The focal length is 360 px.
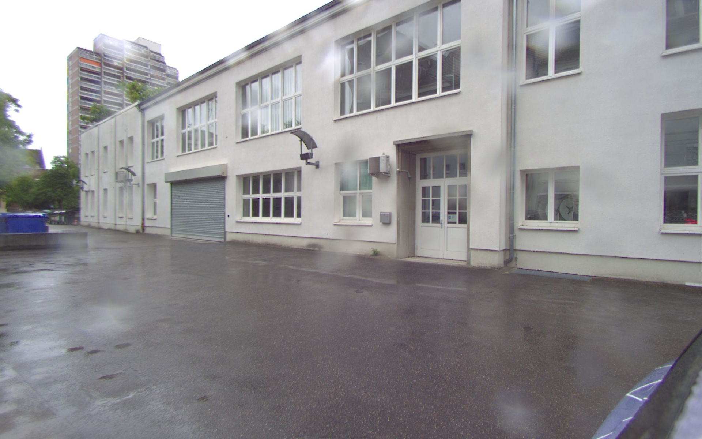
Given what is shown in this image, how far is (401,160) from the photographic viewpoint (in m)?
11.3

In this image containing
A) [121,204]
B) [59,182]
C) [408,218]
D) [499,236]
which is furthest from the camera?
[59,182]

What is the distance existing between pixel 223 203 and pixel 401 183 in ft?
34.3

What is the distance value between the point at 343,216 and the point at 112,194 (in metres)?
24.4

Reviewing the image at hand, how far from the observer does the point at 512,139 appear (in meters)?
9.59

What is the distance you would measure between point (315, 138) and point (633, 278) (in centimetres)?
1027

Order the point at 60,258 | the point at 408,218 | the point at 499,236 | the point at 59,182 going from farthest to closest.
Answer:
the point at 59,182 > the point at 60,258 > the point at 408,218 > the point at 499,236

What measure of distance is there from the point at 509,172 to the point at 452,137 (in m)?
1.76

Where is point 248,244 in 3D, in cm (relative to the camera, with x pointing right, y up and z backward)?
(-419, -122, -1551)

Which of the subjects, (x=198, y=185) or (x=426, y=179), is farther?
(x=198, y=185)

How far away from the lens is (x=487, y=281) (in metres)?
9.39

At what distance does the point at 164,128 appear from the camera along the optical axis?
2277 centimetres

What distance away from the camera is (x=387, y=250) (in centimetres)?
1161

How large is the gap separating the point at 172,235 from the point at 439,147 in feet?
58.3

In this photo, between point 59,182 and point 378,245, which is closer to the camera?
point 378,245

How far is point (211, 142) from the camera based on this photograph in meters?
19.9

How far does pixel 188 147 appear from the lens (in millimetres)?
23607

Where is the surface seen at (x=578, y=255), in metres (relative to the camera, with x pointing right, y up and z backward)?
(5.54, -0.93, -8.67)

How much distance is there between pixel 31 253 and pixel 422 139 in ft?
42.1

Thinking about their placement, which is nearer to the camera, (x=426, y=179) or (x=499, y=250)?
(x=499, y=250)

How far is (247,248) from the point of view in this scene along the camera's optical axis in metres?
14.2

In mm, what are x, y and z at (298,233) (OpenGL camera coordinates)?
(-1915, -700, -14398)

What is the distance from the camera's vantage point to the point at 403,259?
1082cm
